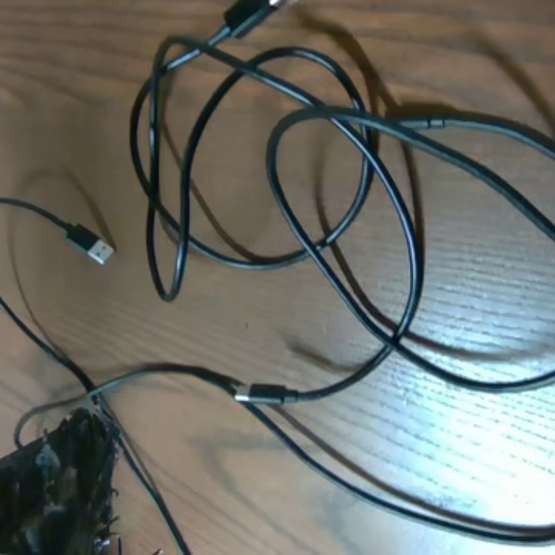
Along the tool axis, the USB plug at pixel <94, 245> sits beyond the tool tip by 24.1 centimetres.
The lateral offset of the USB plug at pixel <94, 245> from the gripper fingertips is 17.4 centimetres to the left.
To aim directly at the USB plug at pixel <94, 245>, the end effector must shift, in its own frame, down.
